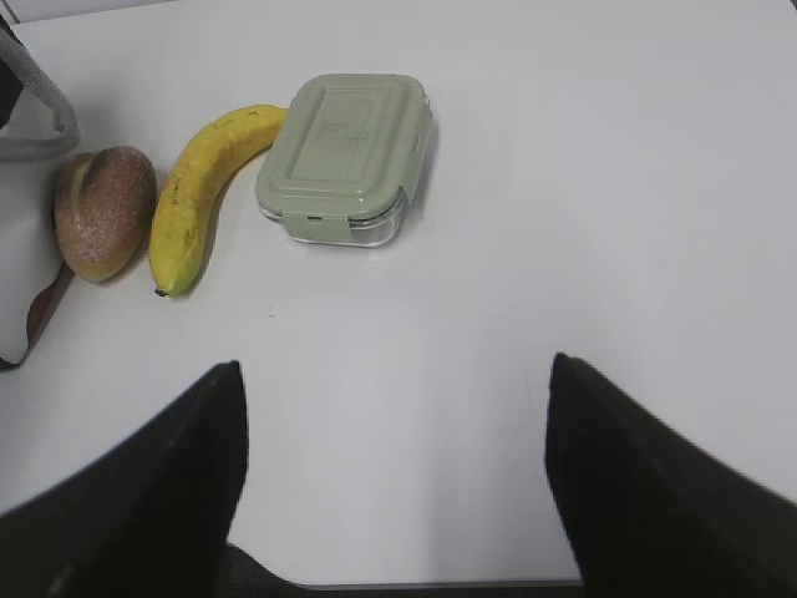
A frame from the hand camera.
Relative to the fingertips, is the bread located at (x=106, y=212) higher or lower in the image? The bread located at (x=106, y=212) is higher in the image.
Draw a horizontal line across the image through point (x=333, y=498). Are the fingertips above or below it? In the image, the fingertips are above point (x=333, y=498).
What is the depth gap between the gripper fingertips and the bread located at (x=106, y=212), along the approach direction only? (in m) About 0.318 m along the axis.
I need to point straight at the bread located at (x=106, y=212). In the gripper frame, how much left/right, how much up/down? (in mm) Go 197 mm left and 65 mm down.
